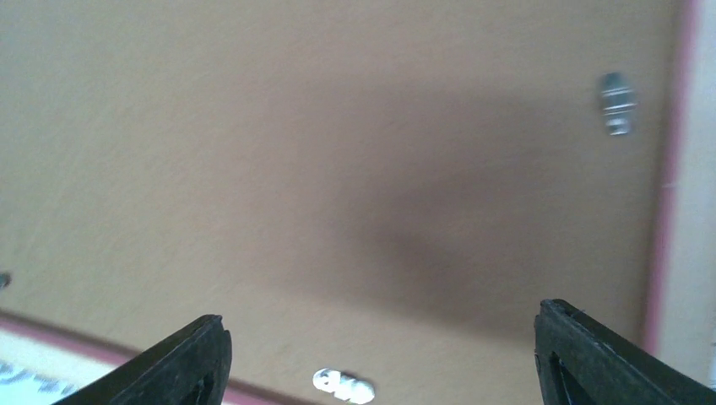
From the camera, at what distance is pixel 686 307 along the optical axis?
0.423ft

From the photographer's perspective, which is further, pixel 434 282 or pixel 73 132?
pixel 73 132

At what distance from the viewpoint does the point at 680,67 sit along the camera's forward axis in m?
0.136

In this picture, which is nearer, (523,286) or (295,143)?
(523,286)

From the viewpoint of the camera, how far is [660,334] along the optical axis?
130 mm

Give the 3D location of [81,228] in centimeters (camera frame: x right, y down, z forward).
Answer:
(-14.9, 1.2, 19.2)

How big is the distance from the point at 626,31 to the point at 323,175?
13.6 centimetres

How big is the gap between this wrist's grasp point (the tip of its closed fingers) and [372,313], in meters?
0.061

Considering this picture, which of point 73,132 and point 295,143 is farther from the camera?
point 73,132

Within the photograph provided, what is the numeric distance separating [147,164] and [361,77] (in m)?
0.117

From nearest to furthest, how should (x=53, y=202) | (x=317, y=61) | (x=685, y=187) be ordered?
(x=685, y=187) < (x=317, y=61) < (x=53, y=202)

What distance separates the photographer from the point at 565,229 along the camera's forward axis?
0.141 m

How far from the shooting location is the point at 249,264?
17.0 cm

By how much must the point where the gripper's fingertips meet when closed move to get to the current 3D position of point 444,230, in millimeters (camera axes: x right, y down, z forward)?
(34, -23, 56)

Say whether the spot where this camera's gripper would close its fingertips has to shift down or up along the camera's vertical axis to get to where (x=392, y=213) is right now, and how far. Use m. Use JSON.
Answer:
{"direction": "up", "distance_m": 0.031}

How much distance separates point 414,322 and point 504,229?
0.053 m

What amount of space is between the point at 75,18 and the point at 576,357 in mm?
286

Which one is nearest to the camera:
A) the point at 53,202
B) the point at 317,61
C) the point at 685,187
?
the point at 685,187

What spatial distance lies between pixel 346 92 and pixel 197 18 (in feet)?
0.304

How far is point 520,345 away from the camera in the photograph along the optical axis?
5.53 inches

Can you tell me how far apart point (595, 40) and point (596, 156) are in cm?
4.8

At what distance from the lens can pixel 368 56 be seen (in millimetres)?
167

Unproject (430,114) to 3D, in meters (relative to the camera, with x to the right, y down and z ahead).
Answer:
(0.031, -0.040, 0.157)

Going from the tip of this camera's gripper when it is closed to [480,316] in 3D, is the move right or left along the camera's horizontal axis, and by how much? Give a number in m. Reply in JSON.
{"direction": "right", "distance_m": 0.047}

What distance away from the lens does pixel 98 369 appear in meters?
0.180

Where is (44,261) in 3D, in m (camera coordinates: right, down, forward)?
(-0.174, 0.030, 0.197)

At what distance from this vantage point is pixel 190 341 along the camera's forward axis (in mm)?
73
